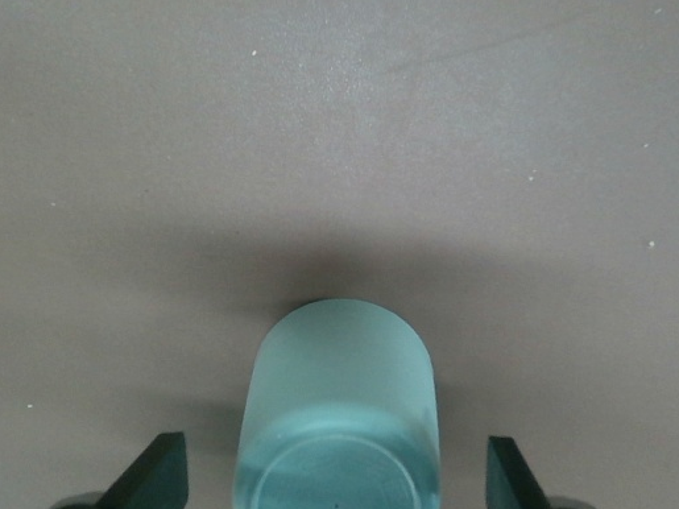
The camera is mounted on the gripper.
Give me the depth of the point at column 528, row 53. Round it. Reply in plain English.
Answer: From the lens, the point at column 528, row 53 is about 19 cm away.
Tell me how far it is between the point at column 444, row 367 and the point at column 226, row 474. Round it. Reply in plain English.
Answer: distance from the point at column 444, row 367 to the point at column 226, row 474 is roughly 11 cm
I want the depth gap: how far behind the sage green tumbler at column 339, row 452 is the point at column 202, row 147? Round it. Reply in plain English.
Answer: Along the optical axis, the point at column 202, row 147 is offset behind the sage green tumbler at column 339, row 452 by 8 cm.
